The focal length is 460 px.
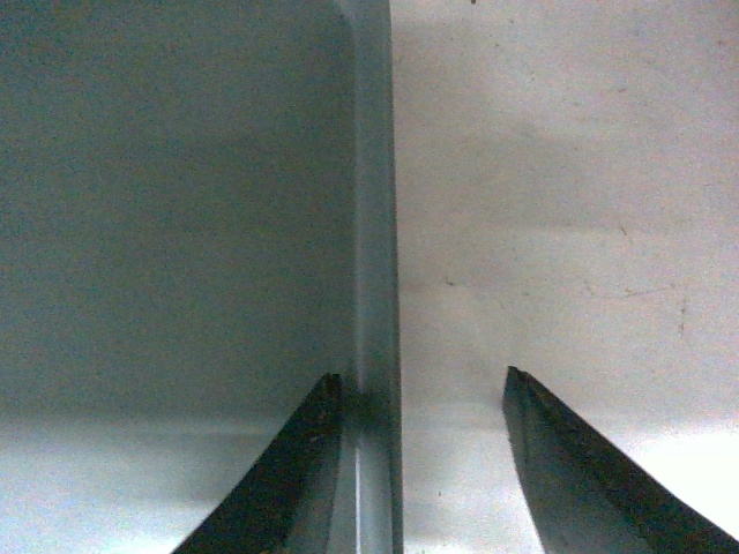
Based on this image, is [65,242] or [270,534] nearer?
[270,534]

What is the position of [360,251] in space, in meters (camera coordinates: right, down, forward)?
(-0.004, -0.008, 0.106)

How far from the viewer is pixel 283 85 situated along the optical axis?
11.7 cm

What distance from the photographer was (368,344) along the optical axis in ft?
0.328

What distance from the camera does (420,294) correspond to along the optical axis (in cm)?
10.8

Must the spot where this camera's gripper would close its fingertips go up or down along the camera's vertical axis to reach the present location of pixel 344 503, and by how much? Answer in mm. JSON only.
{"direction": "down", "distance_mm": 22}

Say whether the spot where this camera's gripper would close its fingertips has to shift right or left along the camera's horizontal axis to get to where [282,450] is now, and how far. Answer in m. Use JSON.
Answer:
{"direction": "left", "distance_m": 0.025}

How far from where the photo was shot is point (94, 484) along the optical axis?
100 millimetres

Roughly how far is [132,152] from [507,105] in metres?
0.095

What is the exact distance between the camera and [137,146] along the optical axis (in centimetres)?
11.4

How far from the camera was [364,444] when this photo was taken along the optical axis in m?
0.093

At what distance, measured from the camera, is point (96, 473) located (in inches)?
3.96

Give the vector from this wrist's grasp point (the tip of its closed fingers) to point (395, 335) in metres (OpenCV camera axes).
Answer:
(-0.006, -0.012, -0.002)

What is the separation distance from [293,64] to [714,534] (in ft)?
0.412

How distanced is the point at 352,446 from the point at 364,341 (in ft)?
0.071

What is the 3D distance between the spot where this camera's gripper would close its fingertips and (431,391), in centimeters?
0.4

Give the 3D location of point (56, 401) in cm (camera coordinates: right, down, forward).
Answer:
(-7.3, 2.6, 10.4)

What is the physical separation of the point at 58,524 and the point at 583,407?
0.385 ft

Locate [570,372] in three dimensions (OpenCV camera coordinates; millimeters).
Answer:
(43, 19, 106)

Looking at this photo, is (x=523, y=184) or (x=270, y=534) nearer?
(x=270, y=534)

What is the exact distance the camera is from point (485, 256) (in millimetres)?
111

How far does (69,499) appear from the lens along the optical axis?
10.0 cm

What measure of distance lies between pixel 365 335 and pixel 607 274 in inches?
2.35

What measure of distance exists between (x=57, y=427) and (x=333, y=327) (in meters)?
0.066

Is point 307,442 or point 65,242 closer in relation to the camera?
point 307,442
